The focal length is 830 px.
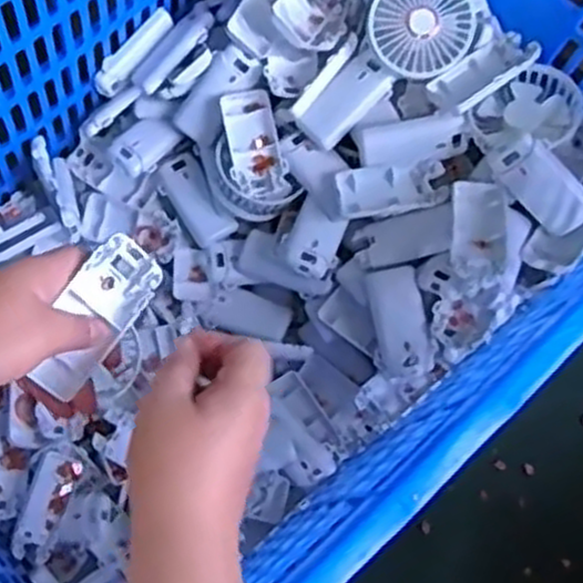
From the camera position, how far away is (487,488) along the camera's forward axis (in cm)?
87.2

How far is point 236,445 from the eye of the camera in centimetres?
40.4

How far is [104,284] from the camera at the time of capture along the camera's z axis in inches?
18.53

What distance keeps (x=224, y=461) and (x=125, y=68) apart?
0.486 m

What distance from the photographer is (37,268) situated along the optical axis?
437mm

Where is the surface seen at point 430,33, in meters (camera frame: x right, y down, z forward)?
(0.111, -0.212, 0.712)

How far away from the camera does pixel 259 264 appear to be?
769 mm

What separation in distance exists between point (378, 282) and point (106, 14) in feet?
1.070

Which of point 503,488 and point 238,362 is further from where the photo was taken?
point 503,488

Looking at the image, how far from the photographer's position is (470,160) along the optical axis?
0.740 m

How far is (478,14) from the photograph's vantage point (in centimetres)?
71.9

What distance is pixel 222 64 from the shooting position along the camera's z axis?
742 mm

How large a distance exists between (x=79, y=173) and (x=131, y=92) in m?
0.095

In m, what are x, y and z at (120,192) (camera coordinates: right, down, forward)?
(-0.168, -0.096, 0.798)

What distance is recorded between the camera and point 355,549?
1.565 feet

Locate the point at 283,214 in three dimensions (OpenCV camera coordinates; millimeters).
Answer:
(-10, -70, 771)

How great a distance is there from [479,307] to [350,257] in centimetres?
11.7

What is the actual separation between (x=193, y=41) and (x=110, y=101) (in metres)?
0.100

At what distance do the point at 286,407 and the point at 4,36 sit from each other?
400mm
